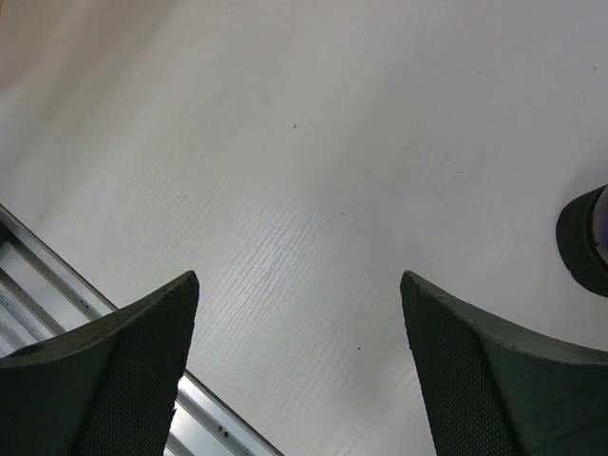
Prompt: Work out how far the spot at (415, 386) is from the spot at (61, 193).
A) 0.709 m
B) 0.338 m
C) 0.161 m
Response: B)

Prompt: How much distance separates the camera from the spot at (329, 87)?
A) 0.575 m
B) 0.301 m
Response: B)

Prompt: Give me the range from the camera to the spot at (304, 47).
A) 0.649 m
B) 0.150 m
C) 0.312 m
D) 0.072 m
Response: C)

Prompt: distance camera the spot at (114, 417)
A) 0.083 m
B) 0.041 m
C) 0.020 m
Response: A)

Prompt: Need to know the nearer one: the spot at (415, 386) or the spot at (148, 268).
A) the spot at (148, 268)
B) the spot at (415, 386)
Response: B)

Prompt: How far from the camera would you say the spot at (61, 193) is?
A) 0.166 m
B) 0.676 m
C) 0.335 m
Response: C)

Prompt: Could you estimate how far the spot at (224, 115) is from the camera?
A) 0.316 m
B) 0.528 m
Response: A)

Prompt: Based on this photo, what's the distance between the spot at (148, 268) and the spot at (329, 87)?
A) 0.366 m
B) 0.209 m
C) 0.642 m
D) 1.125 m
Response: B)

